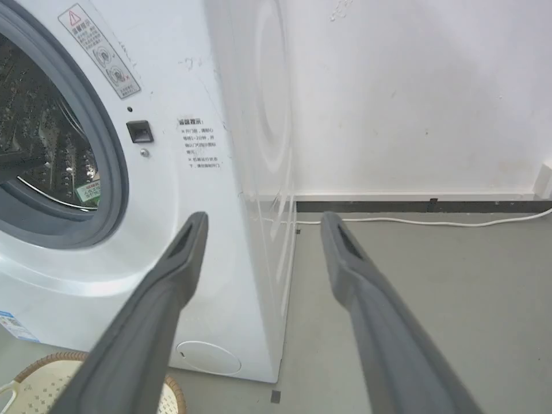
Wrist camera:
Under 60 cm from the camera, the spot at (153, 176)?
Yes.
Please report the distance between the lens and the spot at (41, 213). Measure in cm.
43.1 cm.
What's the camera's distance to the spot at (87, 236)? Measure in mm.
365 mm.
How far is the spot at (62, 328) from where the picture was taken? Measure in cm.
50.8 cm.
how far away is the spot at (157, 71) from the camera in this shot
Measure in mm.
212 mm.
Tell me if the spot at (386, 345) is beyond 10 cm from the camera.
No.
